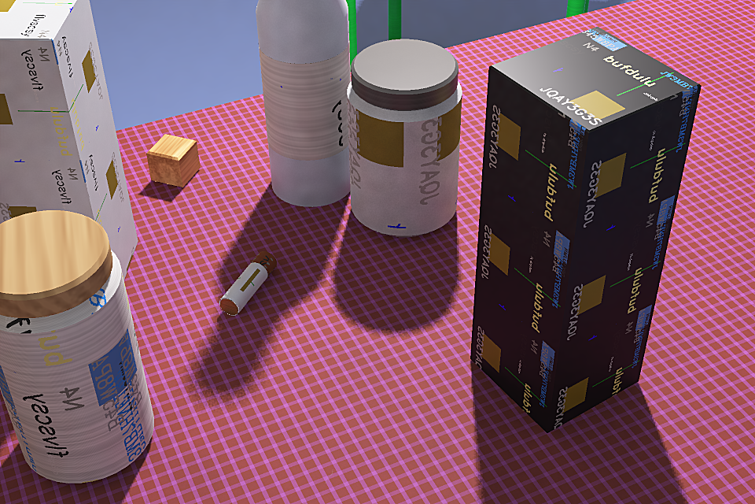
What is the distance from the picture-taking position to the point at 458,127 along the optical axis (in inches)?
26.94

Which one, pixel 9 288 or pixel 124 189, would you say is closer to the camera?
pixel 9 288

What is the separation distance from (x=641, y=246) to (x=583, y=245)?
4.7cm

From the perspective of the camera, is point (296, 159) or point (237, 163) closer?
point (296, 159)

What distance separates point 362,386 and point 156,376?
122 mm

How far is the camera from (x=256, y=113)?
33.18 inches

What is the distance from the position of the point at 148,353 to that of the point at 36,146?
0.457 ft

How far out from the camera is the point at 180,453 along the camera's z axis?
57.7 cm

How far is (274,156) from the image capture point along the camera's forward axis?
0.73 m

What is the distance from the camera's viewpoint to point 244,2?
8.176 ft

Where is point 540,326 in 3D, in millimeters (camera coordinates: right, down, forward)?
(85, 39, 549)

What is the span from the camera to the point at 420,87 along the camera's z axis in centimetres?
64.6

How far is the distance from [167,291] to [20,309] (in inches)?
7.97

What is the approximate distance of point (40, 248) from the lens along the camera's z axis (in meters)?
0.50

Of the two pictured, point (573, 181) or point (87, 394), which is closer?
point (573, 181)

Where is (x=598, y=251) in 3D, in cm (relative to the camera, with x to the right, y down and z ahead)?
(10.8, 0.0, 51.3)

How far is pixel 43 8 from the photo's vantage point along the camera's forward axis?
574mm

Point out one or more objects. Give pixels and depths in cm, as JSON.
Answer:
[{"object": "box", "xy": [576, 219], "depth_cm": 48.8}, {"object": "cube", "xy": [173, 161], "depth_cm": 75.2}]
